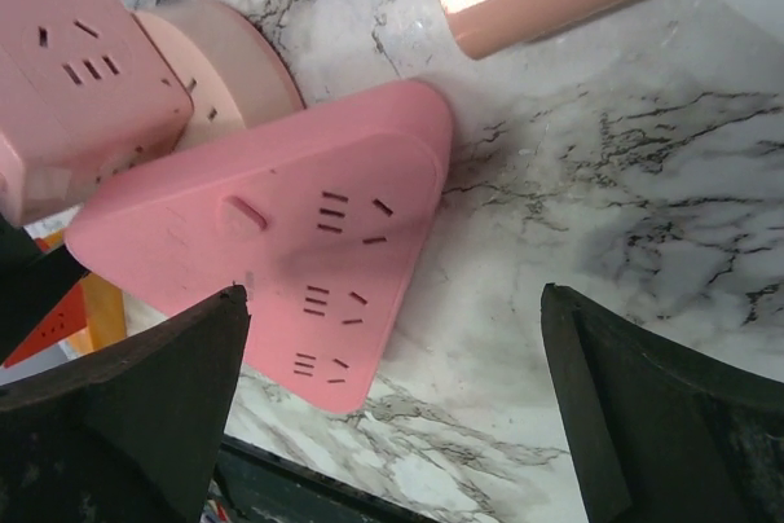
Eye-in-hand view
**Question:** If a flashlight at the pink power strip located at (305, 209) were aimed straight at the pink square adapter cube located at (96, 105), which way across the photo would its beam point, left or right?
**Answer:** Left

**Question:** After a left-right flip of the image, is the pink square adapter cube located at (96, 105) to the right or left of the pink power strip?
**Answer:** Right

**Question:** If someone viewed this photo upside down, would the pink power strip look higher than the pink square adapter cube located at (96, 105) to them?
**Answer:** Yes

